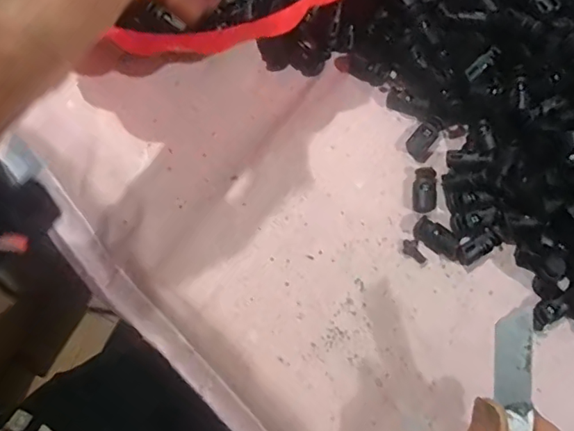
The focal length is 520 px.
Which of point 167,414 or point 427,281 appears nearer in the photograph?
point 427,281

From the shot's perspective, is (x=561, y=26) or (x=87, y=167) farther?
(x=87, y=167)

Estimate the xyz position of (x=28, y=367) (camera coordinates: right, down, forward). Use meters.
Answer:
(-0.362, 0.213, 0.729)

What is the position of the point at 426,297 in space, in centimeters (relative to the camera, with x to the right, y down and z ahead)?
(8.4, 4.9, 31.2)

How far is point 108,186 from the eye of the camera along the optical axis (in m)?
0.335

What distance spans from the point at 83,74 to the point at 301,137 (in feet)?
0.499

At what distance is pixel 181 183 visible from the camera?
0.334m

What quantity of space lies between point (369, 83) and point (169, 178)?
14.6 centimetres

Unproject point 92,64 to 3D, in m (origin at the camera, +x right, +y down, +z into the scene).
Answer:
(-0.131, -0.101, 0.350)

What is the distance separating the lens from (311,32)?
14.05 inches

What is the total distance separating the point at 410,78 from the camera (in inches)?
13.20

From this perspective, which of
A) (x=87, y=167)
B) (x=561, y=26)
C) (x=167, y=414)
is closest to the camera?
(x=561, y=26)

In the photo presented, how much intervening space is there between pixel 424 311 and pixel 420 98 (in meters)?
0.135

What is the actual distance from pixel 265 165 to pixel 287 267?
68 mm

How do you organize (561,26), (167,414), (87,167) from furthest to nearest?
(167,414)
(87,167)
(561,26)

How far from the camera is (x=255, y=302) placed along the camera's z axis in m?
0.311

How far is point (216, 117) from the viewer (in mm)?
349

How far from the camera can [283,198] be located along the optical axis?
12.91 inches

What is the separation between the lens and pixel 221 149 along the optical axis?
1.121 feet

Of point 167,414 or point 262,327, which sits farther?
point 167,414

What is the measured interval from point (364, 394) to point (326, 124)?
16.9 cm

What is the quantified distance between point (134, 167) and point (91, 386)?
0.712 ft

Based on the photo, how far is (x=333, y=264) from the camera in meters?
0.316
